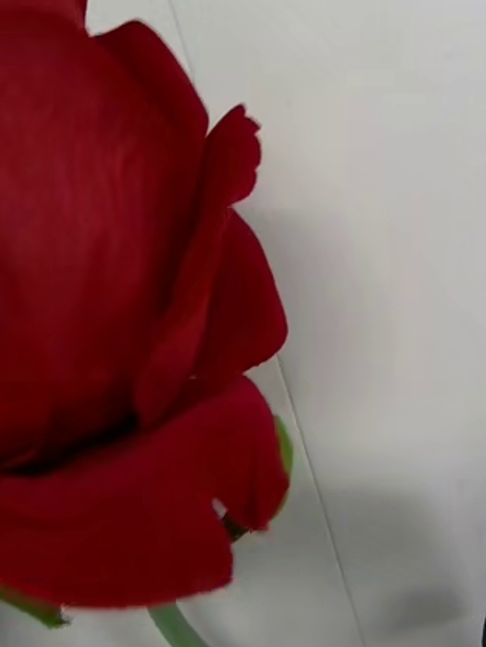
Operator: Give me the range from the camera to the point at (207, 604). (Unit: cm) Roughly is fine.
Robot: About 11 centimetres.
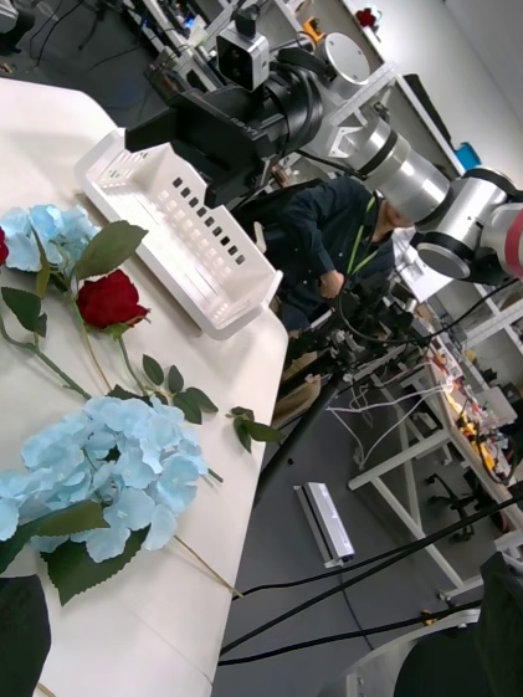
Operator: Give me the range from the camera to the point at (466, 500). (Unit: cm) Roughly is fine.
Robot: About 373 centimetres.
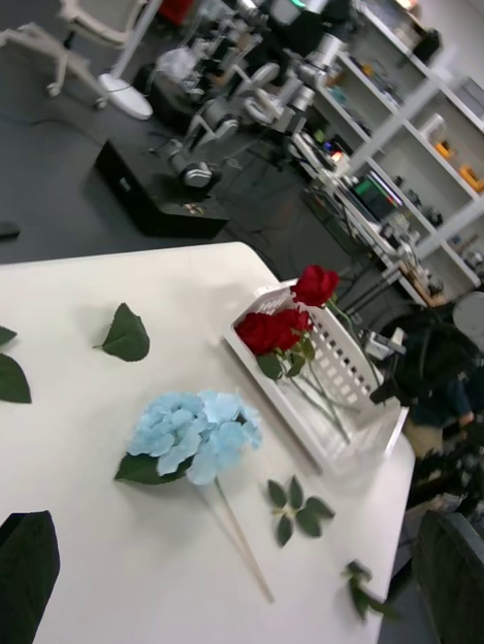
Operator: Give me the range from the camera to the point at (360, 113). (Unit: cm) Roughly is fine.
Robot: About 560 centimetres.
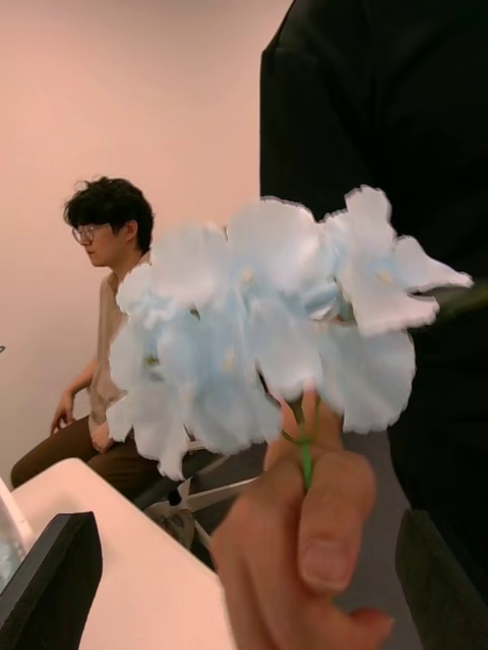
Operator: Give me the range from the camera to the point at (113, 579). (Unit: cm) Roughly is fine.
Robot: About 62 centimetres.
